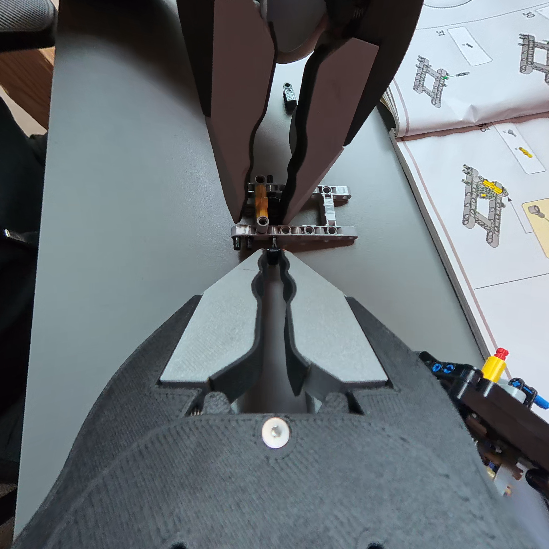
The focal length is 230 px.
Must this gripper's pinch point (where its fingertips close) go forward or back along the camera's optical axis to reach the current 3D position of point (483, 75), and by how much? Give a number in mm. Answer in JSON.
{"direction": "forward", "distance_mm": 36}

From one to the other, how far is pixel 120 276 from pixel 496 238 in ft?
0.860

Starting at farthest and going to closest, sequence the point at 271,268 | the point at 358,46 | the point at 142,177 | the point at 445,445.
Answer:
the point at 142,177, the point at 271,268, the point at 358,46, the point at 445,445

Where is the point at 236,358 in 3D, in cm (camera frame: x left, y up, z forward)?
(1.2, -2.5, 7.0)

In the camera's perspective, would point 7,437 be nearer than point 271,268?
No

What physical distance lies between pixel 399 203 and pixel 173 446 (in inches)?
7.55

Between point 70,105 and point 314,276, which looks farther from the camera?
point 70,105

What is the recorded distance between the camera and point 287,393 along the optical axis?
0.139m

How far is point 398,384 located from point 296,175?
11.2cm

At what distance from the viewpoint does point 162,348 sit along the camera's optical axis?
7.3cm

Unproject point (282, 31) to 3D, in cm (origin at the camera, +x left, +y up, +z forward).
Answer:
(-0.4, 12.0, 11.3)

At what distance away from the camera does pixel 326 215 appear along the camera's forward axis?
16.1cm

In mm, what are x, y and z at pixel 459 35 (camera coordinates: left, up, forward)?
(-168, 216, 208)

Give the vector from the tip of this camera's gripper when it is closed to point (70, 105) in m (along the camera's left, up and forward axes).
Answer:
(0.178, 0.134, 0.049)

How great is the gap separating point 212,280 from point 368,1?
0.153 meters

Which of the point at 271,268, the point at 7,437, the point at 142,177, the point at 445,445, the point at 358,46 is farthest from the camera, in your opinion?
the point at 7,437

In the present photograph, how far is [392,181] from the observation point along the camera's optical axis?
0.584ft

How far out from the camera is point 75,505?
0.043 meters

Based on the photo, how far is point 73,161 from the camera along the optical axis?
186 millimetres

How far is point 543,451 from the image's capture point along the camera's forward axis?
0.290 ft

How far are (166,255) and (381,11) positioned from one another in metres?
0.167

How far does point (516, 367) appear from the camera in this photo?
0.137 m

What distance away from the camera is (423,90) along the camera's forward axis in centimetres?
18.6

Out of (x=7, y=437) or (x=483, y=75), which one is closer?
(x=483, y=75)

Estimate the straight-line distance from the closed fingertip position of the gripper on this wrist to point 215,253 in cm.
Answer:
4.3

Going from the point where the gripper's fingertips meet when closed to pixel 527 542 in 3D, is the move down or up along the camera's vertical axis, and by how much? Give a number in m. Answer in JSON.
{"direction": "down", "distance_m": 0.061}

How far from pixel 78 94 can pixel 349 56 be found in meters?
0.242
